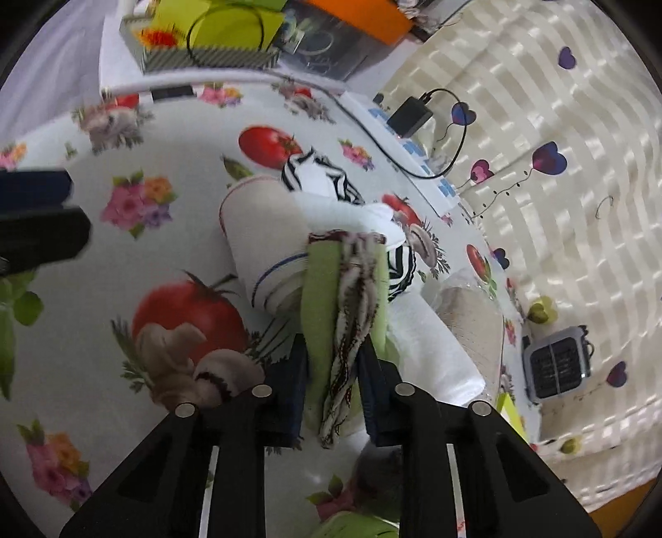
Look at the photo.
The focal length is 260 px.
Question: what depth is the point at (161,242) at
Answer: From where the picture was taken, the point at (161,242) is about 12.9 cm away.

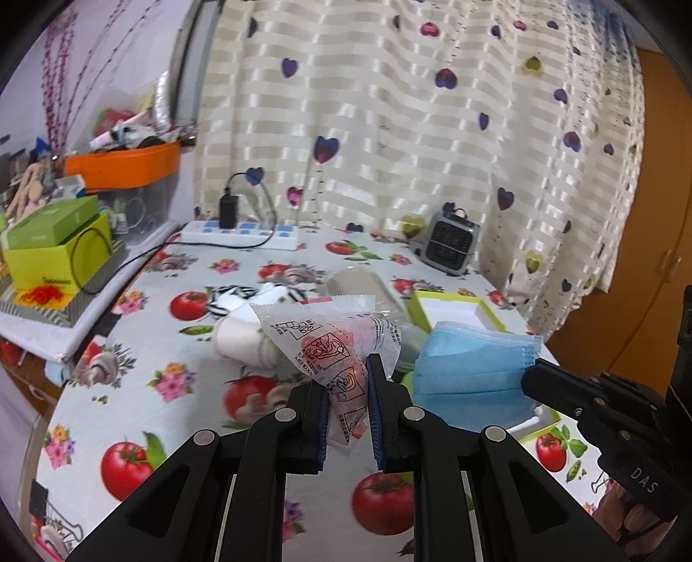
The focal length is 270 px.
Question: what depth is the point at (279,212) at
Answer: From where the picture was taken, the point at (279,212) is about 63.1 cm away.

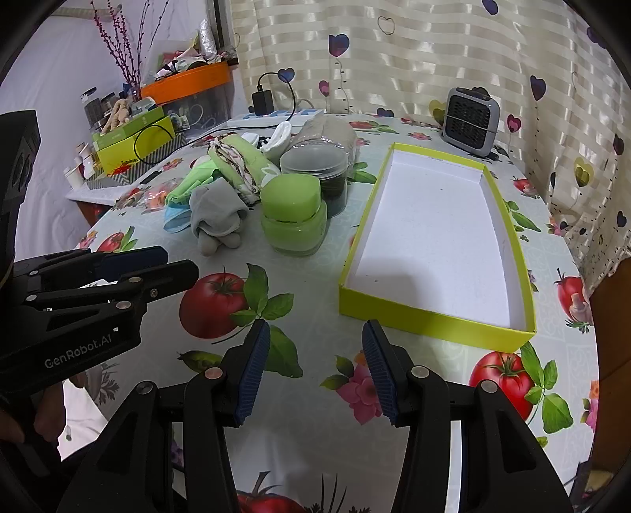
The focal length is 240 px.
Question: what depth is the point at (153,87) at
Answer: From where the picture was taken, the point at (153,87) is about 45.6 cm away.

